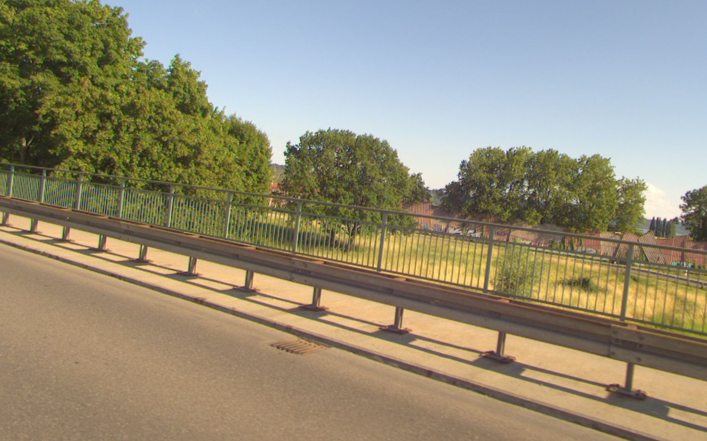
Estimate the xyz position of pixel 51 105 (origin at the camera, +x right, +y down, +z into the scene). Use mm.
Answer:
(-12190, -4492, 22738)

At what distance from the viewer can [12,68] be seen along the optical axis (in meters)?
24.1

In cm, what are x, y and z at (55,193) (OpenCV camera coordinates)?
(-982, -85, 1858)

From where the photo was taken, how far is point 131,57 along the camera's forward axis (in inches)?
1196

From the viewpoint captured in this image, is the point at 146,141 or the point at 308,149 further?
the point at 308,149

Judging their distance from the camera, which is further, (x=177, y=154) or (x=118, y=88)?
(x=118, y=88)

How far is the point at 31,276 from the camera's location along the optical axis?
7888 millimetres

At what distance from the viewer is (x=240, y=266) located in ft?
24.9

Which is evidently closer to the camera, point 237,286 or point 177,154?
point 237,286

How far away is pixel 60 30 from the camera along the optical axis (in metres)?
26.3

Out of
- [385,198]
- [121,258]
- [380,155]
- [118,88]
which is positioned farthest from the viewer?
[380,155]

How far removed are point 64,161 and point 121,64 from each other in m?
7.35

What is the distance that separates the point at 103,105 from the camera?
945 inches

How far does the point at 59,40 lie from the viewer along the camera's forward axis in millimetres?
24690

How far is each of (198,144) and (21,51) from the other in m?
8.44

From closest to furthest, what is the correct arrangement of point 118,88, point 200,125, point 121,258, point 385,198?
point 121,258 → point 118,88 → point 200,125 → point 385,198

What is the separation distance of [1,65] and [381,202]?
43218 mm

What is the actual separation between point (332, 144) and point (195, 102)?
3634 cm

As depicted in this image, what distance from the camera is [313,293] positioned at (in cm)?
826

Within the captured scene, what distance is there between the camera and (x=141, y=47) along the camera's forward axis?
3023 cm

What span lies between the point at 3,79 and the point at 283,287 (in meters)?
22.2

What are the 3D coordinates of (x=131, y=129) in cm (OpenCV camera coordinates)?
(-935, -371, 2328)

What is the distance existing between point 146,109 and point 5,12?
8307mm
